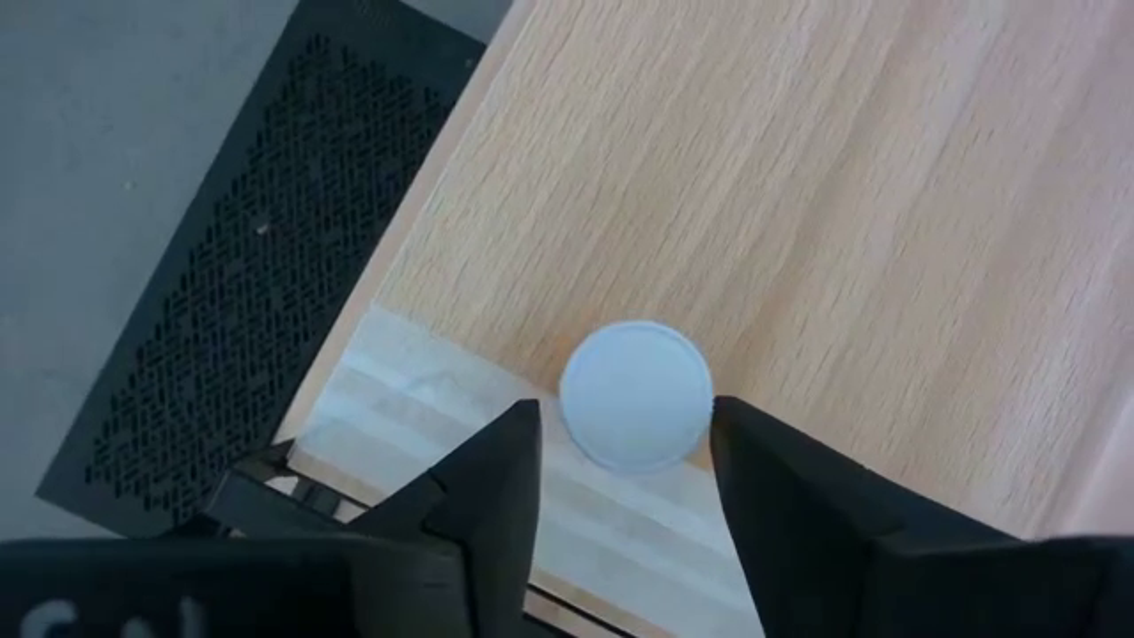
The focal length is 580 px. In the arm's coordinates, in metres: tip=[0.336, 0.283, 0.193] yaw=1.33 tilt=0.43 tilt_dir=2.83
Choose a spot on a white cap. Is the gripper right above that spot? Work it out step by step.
White cap: pixel (635, 383)
Spot straight below the gripper: (626, 424)
Error right in the picture ≈ 0.000 m
Error up in the picture ≈ 0.007 m
Picture right, in the arm's axes = (cos(yaw), sin(yaw)) = (cos(1.33), sin(1.33)) = (0.238, 0.971)
Picture up, in the arm's axes = (-sin(yaw), cos(yaw)) = (-0.971, 0.238)
Move = error right * picture right + error up * picture up = 0.000 * (0.238, 0.971) + 0.007 * (-0.971, 0.238) = (-0.007, 0.002) m
New position = tip + move = (0.336, 0.283) + (-0.007, 0.002) = (0.329, 0.285) m
Distance to move = sqrt((-0.007)^2 + 0.002^2) = 0.007 m
Lined up (within 0.02 m)? 0.007 < 0.02, so yes
